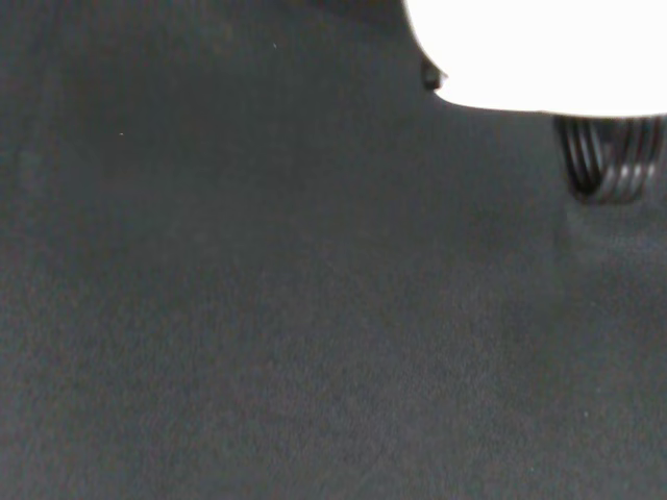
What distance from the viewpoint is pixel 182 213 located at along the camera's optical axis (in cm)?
28.0

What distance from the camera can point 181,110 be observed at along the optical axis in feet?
0.910

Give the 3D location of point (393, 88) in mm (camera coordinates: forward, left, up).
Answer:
(275, -25, 70)

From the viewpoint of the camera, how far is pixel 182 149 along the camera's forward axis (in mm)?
278

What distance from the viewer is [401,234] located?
0.914 ft

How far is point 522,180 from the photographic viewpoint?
0.906ft

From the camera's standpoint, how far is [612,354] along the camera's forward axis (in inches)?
11.01

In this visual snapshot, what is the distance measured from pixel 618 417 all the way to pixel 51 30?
0.298m

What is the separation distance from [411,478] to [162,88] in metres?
0.203

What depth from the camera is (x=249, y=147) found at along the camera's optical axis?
27.8 cm

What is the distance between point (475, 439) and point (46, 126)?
232 millimetres

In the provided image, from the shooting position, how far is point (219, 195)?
0.279 metres

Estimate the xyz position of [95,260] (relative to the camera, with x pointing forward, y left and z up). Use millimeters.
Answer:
(281, 106, -4)

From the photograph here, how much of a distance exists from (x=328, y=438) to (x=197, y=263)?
0.097 metres

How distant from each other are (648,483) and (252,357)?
0.183 metres

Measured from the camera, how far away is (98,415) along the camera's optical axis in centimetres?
28.5

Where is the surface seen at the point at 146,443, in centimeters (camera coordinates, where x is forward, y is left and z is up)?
(28.5, 8.4, -8.6)

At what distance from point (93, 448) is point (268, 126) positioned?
0.163m
